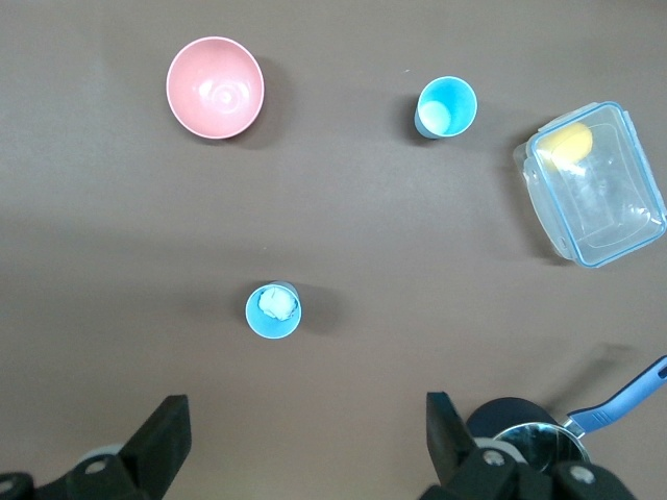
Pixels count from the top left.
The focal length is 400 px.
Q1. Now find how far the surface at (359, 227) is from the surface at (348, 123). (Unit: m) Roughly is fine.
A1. roughly 0.15 metres

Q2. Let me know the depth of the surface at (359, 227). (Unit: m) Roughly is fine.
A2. roughly 0.61 metres

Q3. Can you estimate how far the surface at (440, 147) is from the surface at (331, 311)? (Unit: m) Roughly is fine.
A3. roughly 0.30 metres

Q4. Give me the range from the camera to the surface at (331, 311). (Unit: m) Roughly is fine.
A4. roughly 0.63 metres

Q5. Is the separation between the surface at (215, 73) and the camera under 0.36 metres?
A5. no

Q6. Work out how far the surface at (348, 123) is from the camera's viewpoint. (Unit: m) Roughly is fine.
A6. roughly 0.59 metres

